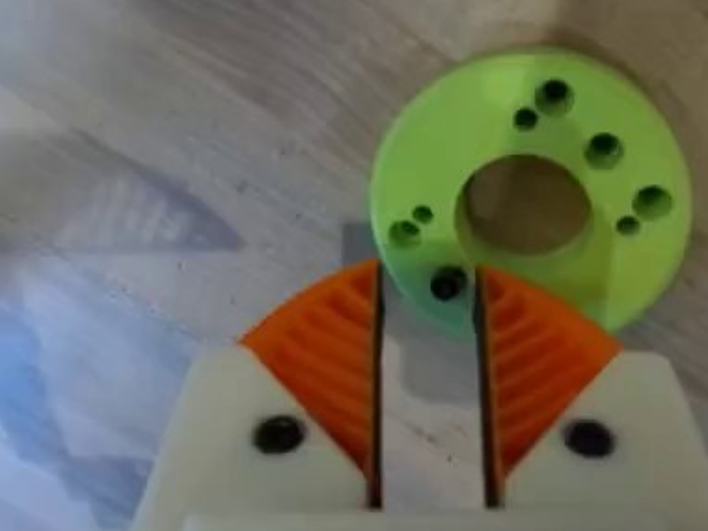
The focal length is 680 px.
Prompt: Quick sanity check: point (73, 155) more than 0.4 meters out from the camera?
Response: No.

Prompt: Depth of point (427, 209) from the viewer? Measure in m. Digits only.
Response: 0.202

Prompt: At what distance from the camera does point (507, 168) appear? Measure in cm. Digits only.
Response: 19.6

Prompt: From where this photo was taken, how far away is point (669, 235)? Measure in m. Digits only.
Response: 0.187

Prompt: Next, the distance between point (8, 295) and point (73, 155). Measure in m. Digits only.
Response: 0.073

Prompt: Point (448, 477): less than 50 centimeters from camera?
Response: Yes.

